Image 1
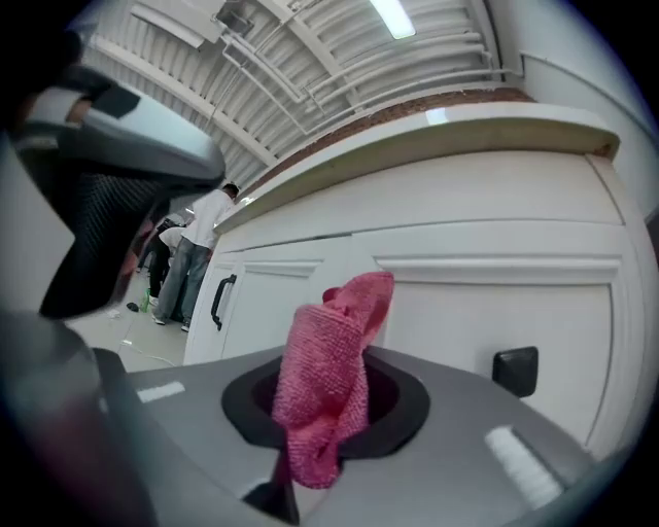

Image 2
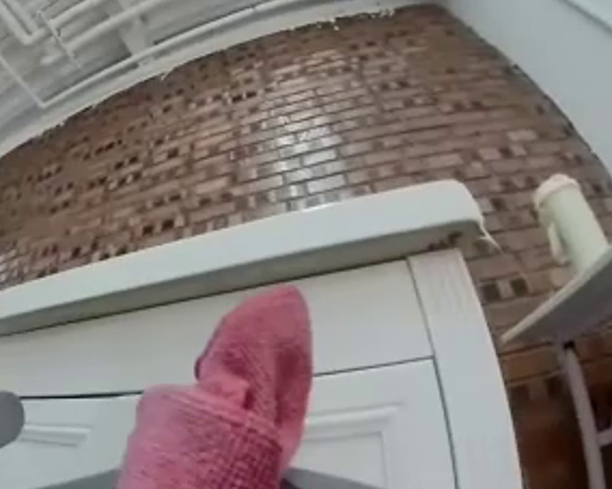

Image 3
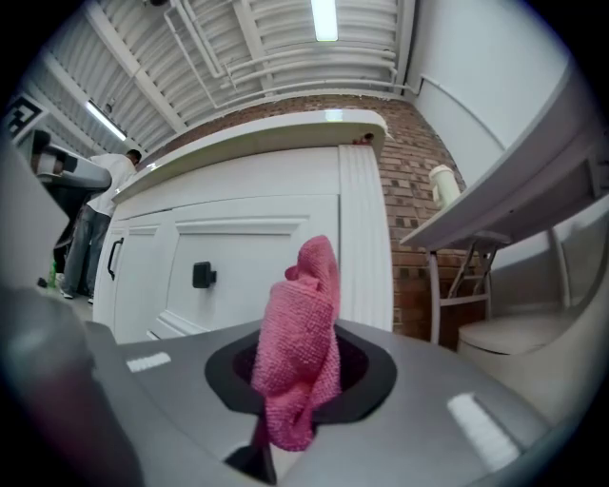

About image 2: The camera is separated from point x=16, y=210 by 51.6 inches.
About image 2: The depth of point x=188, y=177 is 45.6 inches.
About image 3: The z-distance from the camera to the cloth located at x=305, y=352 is 2.4 inches.
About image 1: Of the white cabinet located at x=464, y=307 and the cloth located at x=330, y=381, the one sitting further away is the white cabinet.
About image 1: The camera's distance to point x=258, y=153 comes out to 91.2 inches.
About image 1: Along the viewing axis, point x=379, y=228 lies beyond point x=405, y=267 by 1.3 inches.
